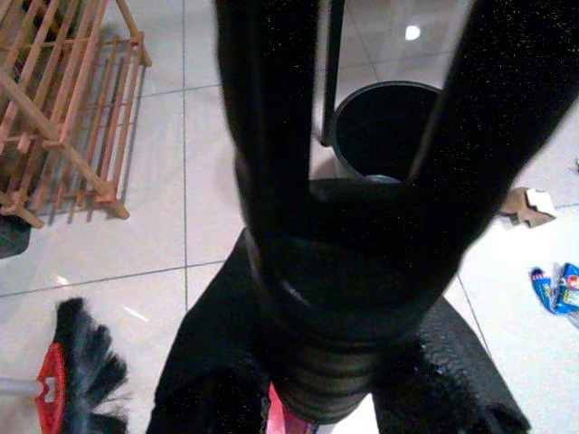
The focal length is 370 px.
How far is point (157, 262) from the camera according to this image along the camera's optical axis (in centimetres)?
78.8

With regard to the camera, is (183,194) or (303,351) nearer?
(303,351)

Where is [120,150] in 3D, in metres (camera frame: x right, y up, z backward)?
(-0.413, 0.158, -0.885)

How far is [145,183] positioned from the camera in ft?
2.91

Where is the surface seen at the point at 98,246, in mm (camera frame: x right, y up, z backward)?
(-431, -71, -814)

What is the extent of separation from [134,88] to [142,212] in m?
0.41

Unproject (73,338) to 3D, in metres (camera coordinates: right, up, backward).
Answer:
(-0.428, -0.247, -0.716)

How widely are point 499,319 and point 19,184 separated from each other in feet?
3.46

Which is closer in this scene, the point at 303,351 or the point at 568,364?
the point at 303,351

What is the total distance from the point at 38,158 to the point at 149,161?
25.0cm

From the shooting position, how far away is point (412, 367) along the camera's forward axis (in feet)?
0.20

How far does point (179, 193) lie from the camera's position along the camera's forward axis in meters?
0.87

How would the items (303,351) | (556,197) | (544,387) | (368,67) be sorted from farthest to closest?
1. (368,67)
2. (556,197)
3. (544,387)
4. (303,351)

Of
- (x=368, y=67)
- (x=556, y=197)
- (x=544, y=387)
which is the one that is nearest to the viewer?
(x=544, y=387)

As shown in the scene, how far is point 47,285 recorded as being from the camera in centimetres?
77.5

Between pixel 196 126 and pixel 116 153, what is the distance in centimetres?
21.9

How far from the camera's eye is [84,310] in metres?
0.74

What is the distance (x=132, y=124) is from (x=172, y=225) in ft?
1.15

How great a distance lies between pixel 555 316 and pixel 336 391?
2.711 feet

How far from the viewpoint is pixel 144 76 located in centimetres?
107.1

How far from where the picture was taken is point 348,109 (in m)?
0.66

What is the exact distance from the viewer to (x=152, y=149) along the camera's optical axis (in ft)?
3.07

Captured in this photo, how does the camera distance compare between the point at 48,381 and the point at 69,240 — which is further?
the point at 69,240
